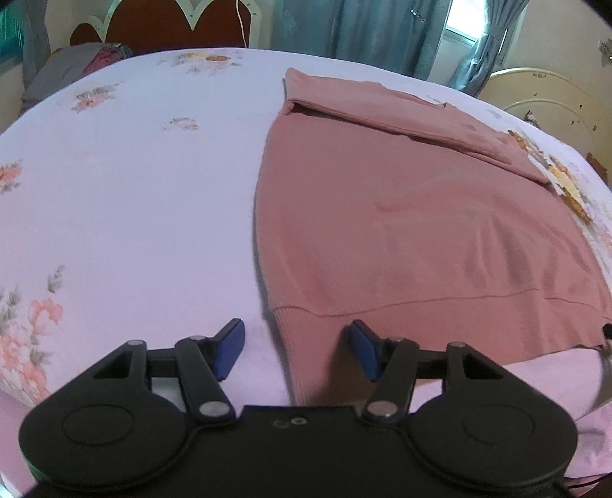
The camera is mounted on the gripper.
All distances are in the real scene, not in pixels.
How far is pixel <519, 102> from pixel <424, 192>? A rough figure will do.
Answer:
around 1863mm
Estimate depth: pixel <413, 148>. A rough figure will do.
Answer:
around 318mm
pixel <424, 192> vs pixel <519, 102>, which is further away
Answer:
pixel <519, 102>
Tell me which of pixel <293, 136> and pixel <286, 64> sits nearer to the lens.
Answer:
pixel <293, 136>
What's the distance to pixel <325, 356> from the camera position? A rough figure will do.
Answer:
around 145mm
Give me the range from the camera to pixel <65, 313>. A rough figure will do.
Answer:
around 135mm
